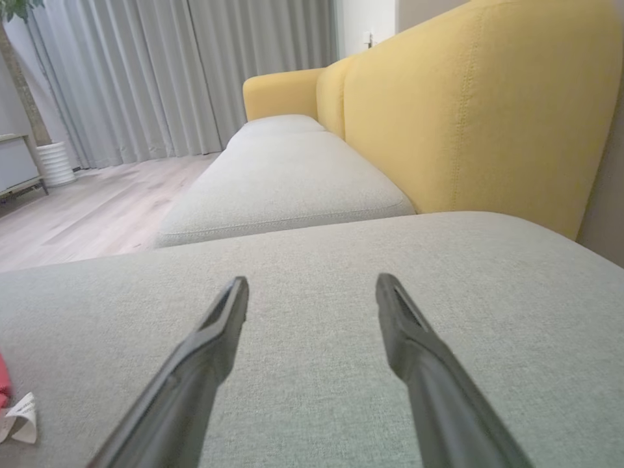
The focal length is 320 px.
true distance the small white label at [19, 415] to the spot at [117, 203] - 228.1 cm
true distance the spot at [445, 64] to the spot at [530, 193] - 28.2 cm
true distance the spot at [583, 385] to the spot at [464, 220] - 28.7 cm
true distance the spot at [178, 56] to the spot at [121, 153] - 121.7 cm
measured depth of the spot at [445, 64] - 58.0 cm
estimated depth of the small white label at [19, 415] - 20.6 cm
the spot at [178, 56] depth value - 330.7 cm
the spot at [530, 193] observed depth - 60.3 cm
